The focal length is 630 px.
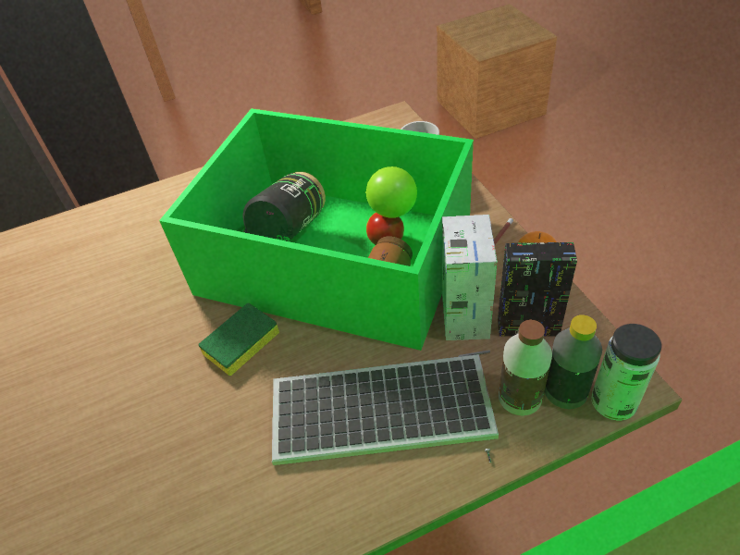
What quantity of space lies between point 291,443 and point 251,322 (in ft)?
0.707

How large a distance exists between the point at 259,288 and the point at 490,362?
0.367 m

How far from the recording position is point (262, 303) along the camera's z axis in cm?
100.3

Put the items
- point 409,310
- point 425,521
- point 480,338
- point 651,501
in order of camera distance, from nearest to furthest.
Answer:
1. point 651,501
2. point 425,521
3. point 409,310
4. point 480,338

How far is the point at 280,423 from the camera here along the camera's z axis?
2.830 feet

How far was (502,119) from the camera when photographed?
8.465 ft

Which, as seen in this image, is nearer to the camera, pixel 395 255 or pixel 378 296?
pixel 378 296

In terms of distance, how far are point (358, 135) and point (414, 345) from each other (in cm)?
37.2

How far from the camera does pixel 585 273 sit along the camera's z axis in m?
2.060

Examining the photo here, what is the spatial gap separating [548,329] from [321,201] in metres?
0.424

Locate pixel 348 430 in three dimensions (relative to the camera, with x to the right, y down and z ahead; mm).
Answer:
(-29, 206, 850)

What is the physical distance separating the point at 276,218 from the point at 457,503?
0.489 metres

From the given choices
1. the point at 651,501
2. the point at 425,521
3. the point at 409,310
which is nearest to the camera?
the point at 651,501

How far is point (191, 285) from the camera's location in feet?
3.404

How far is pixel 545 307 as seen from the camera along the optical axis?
0.892 metres

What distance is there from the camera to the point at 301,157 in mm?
1147

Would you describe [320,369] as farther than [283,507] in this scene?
Yes

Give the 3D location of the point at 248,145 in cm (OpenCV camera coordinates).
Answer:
(-21.5, -23.3, 111.2)

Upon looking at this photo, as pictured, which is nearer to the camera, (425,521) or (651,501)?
(651,501)

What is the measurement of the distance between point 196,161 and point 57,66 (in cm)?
80.2

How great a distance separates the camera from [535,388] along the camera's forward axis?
2.659 ft

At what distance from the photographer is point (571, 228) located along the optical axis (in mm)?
2205

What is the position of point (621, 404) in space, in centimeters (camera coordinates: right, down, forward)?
(32.1, 16.3, 80.7)
